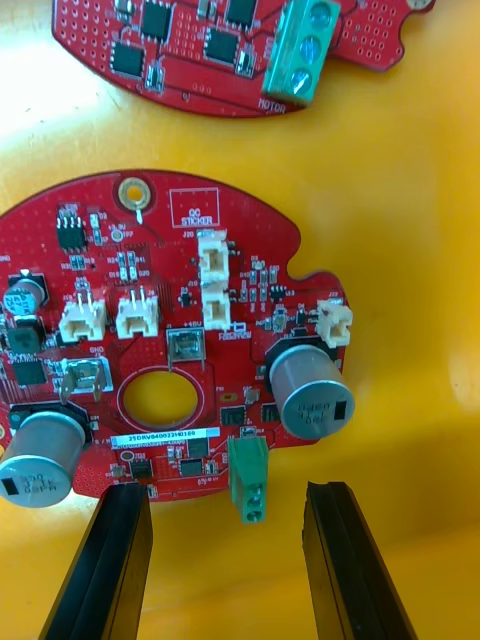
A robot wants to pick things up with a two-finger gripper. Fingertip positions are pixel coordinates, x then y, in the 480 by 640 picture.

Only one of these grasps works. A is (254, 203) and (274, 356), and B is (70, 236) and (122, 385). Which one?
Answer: B

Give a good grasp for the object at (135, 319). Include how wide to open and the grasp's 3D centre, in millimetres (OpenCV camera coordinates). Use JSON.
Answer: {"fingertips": [[101, 260], [128, 367]], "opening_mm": 26, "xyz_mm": [-24, 2, 84]}

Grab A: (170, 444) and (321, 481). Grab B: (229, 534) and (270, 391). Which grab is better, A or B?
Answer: A

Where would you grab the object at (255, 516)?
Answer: [[190, 468], [298, 473]]

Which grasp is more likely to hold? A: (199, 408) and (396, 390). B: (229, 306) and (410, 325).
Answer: A

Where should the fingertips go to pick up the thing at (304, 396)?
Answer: [[223, 366], [382, 357]]

